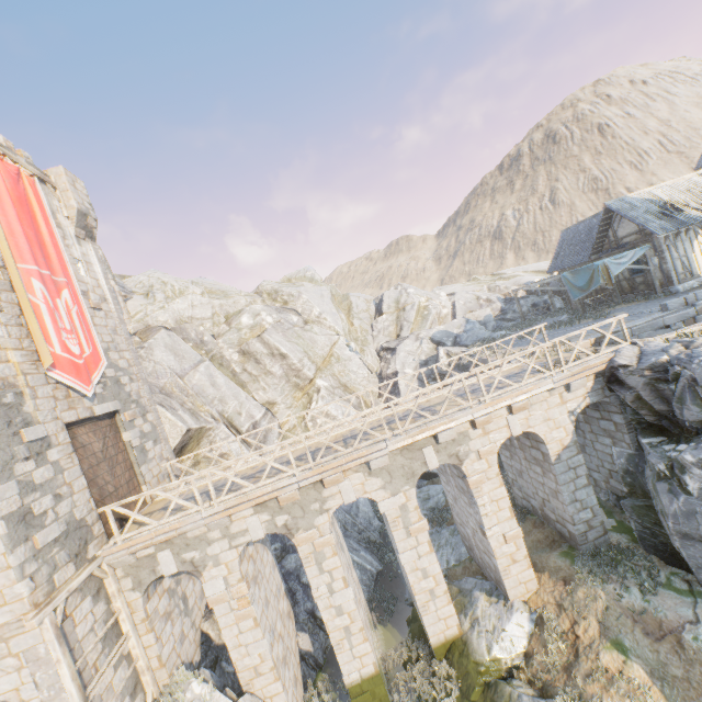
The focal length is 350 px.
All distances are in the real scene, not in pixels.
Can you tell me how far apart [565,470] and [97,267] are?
2102 centimetres

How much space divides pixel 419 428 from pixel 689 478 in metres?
7.17

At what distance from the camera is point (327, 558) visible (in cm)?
1126

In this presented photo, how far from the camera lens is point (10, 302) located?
10492 mm

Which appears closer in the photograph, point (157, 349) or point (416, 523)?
point (416, 523)

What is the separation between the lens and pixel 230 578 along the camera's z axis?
1094cm

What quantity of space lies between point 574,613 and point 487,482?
4.35m

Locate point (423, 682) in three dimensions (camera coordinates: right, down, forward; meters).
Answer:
(2.36, 10.73, 11.35)

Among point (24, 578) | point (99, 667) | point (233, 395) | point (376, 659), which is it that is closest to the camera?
point (24, 578)

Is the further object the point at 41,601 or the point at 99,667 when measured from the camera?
the point at 99,667

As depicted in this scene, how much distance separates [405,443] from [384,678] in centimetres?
835

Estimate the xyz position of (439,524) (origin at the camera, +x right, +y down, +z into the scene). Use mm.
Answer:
(4567, 8993, 18156)

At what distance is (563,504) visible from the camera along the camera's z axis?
40.5 feet

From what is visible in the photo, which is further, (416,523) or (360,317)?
(360,317)

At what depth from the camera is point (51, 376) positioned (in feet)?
36.2

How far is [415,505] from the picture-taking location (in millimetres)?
11578

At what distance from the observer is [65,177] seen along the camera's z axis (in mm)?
15117

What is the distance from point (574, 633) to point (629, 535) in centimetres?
442

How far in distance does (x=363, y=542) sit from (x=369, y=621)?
5893 millimetres

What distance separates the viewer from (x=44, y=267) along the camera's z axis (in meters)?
12.2

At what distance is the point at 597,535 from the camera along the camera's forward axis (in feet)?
40.2

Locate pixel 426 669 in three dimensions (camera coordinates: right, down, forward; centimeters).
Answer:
(255, 1083, 1193)

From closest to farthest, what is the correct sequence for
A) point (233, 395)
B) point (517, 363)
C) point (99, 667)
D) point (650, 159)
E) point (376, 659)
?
point (99, 667), point (376, 659), point (517, 363), point (233, 395), point (650, 159)
